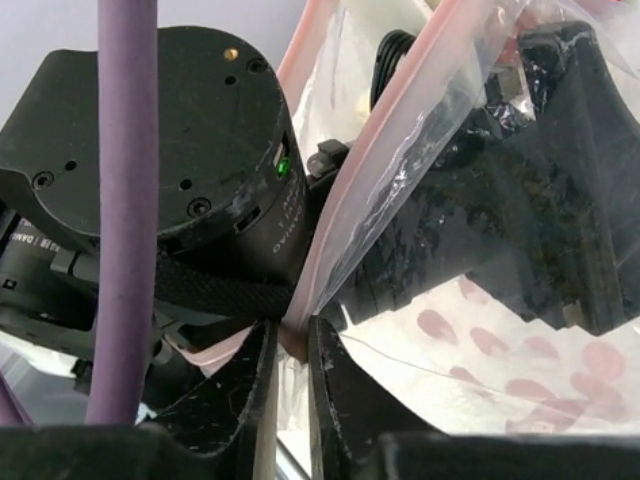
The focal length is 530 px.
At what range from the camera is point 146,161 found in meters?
0.088

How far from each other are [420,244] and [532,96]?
2.14 inches

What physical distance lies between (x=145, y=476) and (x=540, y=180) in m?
0.154

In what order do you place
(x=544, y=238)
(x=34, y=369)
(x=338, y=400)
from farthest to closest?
1. (x=34, y=369)
2. (x=544, y=238)
3. (x=338, y=400)

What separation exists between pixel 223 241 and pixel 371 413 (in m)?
0.049

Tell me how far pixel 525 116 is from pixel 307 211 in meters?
0.069

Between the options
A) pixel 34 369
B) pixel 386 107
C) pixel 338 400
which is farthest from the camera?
pixel 34 369

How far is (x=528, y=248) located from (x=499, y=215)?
0.049 feet

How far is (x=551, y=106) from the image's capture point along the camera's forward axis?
15.1cm

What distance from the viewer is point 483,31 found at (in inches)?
5.48

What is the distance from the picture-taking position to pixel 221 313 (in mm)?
138

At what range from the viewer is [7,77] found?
24.56 inches

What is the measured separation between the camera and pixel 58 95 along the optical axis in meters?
0.119

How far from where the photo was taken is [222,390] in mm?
91

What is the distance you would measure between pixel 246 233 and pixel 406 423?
5.5cm

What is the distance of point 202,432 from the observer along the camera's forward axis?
34 millimetres

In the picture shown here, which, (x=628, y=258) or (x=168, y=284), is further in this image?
(x=628, y=258)

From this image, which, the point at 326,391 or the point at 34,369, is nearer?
the point at 326,391

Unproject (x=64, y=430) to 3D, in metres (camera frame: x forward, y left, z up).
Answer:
(0.033, 0.017, -0.012)

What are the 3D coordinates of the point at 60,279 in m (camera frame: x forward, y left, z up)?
(0.179, 0.089, -0.014)

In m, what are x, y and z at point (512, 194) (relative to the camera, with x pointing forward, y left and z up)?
(0.165, -0.059, 0.014)

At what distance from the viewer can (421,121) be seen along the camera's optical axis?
0.464ft

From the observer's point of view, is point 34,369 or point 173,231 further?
point 34,369
